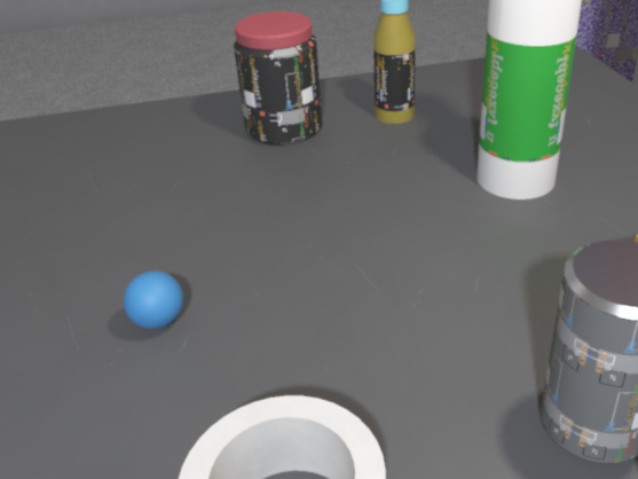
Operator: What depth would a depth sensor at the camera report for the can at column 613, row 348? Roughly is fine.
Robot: 351 mm
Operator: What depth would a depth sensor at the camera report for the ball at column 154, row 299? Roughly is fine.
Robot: 506 mm
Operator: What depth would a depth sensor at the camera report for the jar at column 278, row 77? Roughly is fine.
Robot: 706 mm
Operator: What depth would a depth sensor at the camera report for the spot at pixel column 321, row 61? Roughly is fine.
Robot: 2548 mm
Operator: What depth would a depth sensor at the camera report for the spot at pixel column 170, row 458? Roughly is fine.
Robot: 436 mm
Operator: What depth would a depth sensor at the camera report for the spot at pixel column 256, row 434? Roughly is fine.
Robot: 396 mm
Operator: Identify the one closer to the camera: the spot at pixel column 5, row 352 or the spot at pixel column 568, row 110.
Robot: the spot at pixel column 5, row 352
